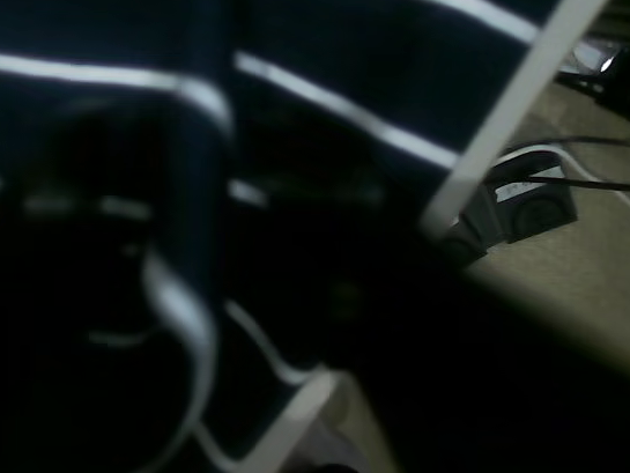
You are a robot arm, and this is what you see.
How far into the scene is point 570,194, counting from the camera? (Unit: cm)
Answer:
84
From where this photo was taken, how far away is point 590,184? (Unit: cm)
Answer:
85
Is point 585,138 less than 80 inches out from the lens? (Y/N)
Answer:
Y
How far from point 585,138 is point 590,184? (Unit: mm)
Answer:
62
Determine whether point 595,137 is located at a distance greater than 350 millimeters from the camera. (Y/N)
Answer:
Y
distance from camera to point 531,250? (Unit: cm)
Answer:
89
